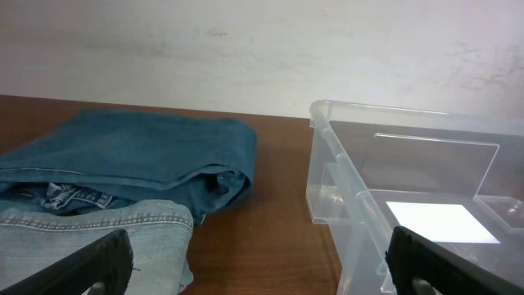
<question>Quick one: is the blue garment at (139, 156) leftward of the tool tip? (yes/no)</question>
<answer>Yes</answer>
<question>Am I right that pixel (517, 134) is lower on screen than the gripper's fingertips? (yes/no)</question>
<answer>No</answer>
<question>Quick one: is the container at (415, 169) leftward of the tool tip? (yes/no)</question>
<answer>No</answer>
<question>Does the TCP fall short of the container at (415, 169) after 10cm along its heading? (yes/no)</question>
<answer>Yes</answer>
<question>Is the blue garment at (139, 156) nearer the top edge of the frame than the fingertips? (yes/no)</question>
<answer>Yes</answer>
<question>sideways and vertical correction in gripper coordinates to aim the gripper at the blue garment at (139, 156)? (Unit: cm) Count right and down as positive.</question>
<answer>-16, 9</answer>
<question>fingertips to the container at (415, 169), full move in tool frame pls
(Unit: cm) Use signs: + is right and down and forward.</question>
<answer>23, 13, 27</answer>
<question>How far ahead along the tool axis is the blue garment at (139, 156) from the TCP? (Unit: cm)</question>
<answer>23</answer>
